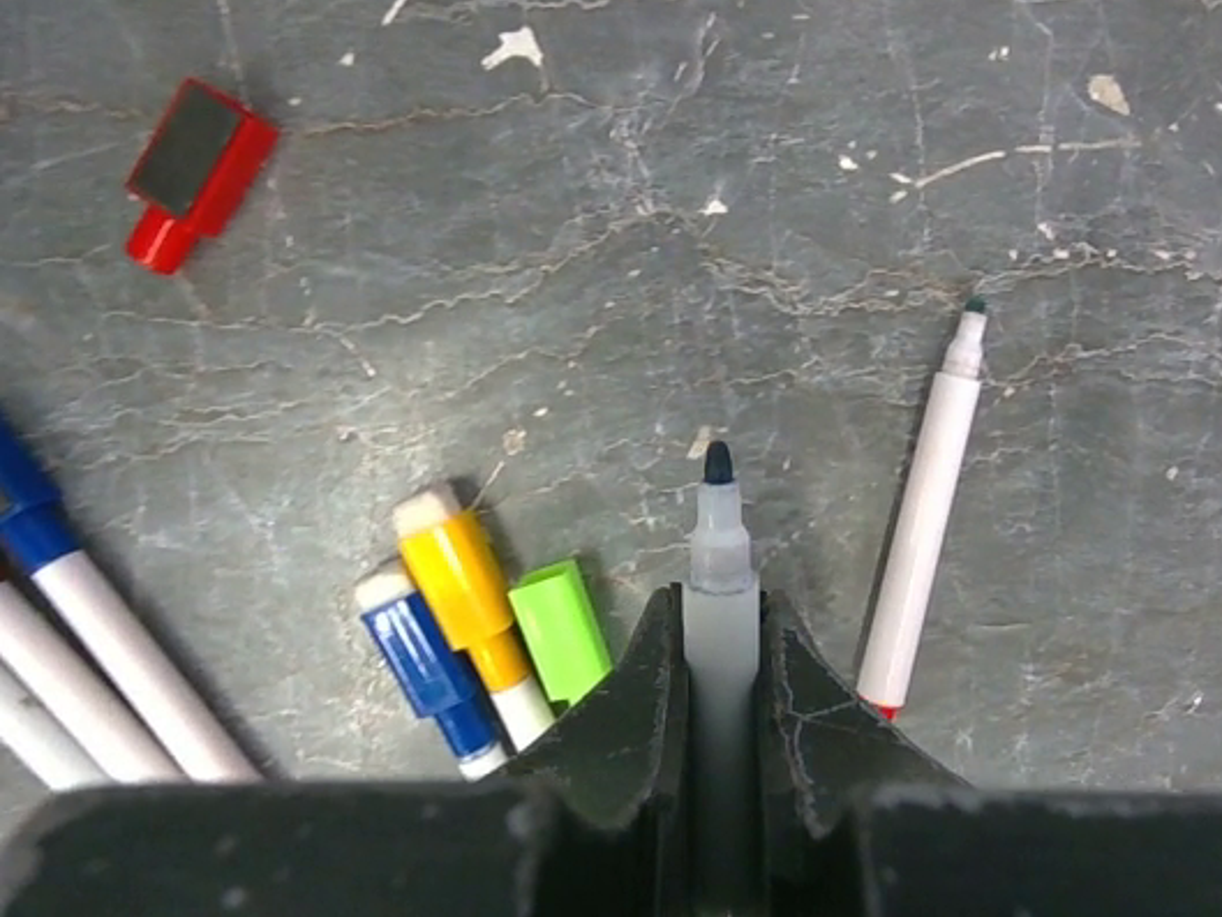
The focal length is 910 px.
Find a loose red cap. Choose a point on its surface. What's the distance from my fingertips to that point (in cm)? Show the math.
Where the fingertips would meet: pixel (727, 620), depth: about 14.9 cm
Loose red cap: pixel (197, 172), depth: about 15.6 cm
Forward = object depth - fingertip depth = 15.6 - 14.9 = 0.7 cm
Right of the fingertips: about -9.3 cm
Down from the fingertips: about -7.7 cm
Total distance = sqrt(forward^2 + right^2 + down^2) = sqrt(0.7^2 + (-9.3)^2 + (-7.7)^2) = 12.1 cm
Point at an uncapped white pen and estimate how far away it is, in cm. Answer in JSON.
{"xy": [717, 562], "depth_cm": 10.8}
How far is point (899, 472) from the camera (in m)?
0.181
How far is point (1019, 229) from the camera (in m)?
0.173
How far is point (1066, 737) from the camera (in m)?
0.192
